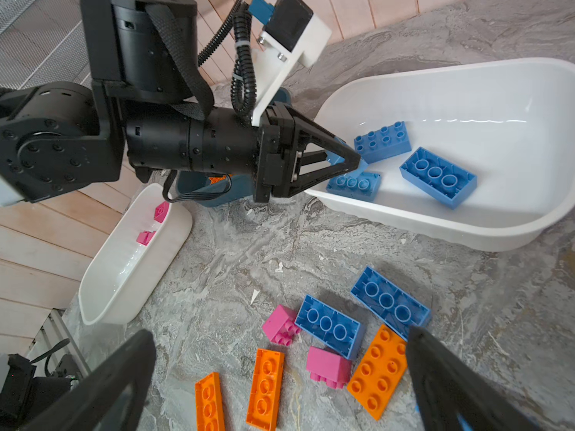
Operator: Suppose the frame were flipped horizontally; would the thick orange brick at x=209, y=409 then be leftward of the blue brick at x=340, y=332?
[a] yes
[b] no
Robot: [b]
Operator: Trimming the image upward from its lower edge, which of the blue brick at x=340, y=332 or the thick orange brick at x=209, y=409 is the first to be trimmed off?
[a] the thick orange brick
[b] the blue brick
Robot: [a]
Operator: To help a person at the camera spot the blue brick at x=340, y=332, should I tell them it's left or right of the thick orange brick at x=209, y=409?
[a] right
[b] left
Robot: [a]
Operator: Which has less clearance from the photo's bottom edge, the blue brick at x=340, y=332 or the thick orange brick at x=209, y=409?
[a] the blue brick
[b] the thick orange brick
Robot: [b]
